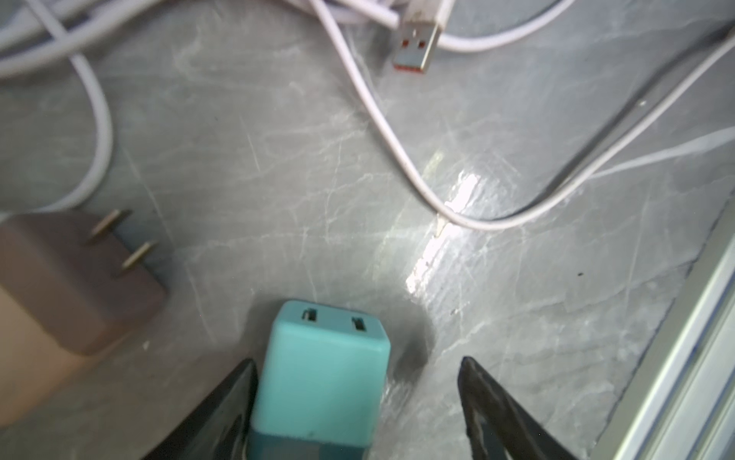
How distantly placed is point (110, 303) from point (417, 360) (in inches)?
4.38

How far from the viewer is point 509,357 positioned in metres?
0.12

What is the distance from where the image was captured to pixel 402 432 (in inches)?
4.48

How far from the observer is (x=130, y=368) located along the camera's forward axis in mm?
99

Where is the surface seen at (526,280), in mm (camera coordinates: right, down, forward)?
(75, 23, 117)

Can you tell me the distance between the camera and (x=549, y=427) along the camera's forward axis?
4.83 inches

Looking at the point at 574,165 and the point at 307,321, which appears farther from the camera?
the point at 574,165

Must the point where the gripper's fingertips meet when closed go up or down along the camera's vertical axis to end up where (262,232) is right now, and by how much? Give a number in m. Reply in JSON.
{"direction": "up", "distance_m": 0.048}

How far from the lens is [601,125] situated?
116mm

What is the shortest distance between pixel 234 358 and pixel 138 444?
0.05 metres

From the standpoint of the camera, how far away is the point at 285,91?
0.327 feet

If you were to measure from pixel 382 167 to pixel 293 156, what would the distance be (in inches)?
1.40

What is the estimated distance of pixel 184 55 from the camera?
9.5cm

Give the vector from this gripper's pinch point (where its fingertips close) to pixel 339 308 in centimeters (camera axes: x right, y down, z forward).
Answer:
(-0.8, -1.9, 1.0)

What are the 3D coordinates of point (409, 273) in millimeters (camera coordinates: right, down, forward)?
(21, 20, 110)

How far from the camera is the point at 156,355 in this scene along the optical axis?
0.10 meters

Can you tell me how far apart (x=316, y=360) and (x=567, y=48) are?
15.5 cm

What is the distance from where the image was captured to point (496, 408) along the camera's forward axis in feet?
0.24

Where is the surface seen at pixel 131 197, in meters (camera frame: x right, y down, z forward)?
(-0.085, -0.010, 0.096)

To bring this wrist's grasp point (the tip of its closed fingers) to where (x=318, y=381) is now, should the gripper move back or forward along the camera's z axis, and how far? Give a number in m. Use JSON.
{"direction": "back", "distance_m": 0.017}

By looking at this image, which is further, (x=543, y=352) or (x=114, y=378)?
(x=543, y=352)

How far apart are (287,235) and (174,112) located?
0.06m

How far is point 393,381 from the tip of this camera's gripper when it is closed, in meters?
0.03

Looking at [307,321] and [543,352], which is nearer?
[307,321]
